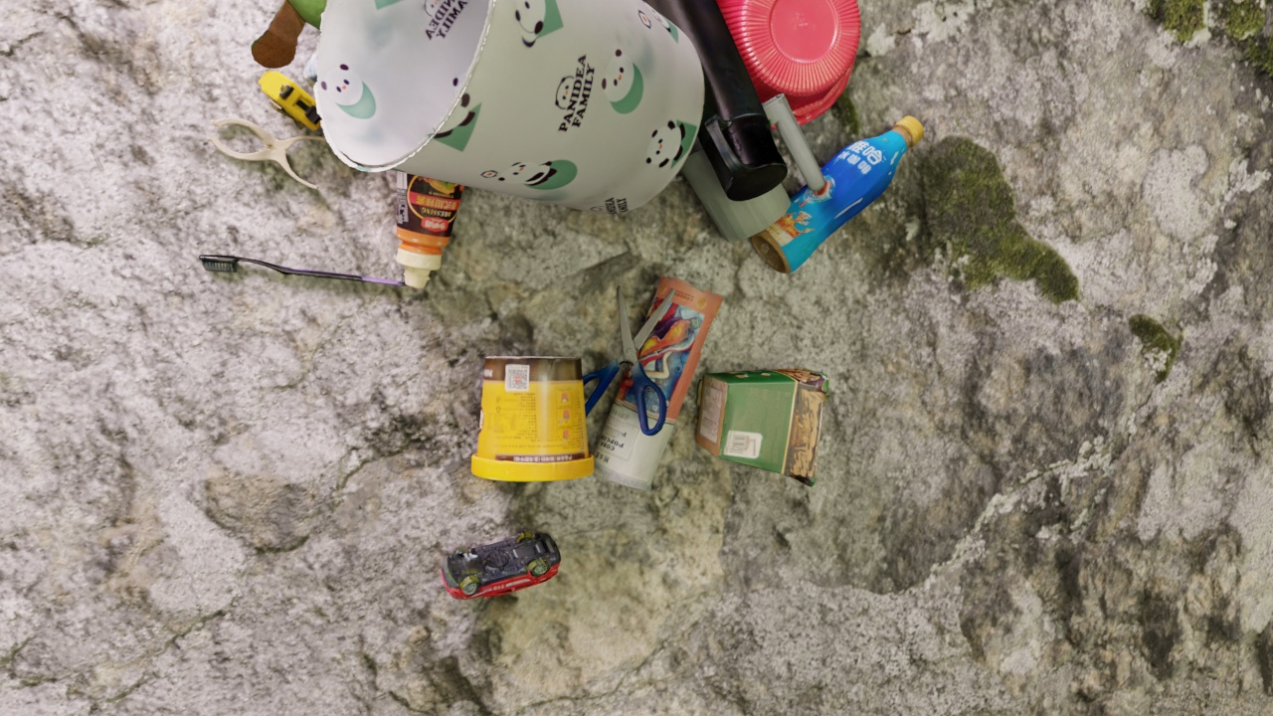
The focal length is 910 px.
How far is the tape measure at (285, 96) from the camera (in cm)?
79.8
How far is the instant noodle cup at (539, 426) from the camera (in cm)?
88.4
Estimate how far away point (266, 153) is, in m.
0.794
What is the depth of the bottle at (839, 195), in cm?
97.2
